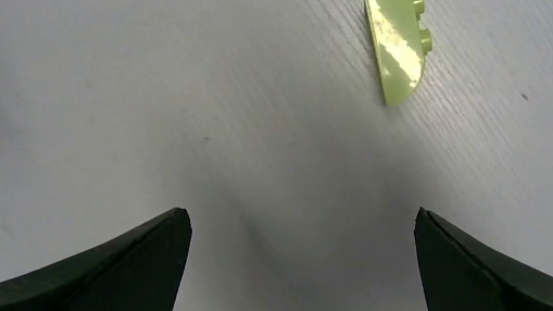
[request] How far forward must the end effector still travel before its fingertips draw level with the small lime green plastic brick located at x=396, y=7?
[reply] I'd say 7.9 centimeters.
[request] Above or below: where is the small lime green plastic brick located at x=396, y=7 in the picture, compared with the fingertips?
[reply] In the picture, the small lime green plastic brick located at x=396, y=7 is above the fingertips.
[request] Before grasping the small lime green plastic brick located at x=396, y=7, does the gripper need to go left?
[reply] No.
